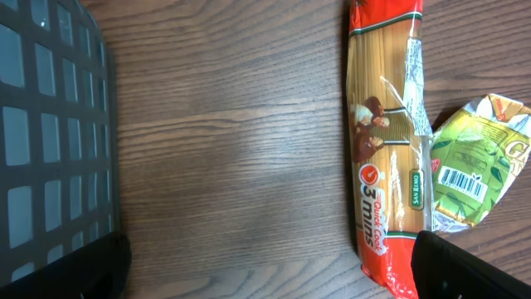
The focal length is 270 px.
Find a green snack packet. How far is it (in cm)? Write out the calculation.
Pixel: (479, 149)
Edges: (481, 99), (481, 219)
Size in pixels = 219 - 99 = 120 px
True size ≈ 11.1 cm
Depth = focal length · true size / size in pixels = 270 · 11.1 / 120 = 25.0 cm
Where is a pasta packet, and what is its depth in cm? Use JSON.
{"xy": [387, 117], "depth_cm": 22.4}
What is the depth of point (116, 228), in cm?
24.8
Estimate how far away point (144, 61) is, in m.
0.26
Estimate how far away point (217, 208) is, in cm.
26.6
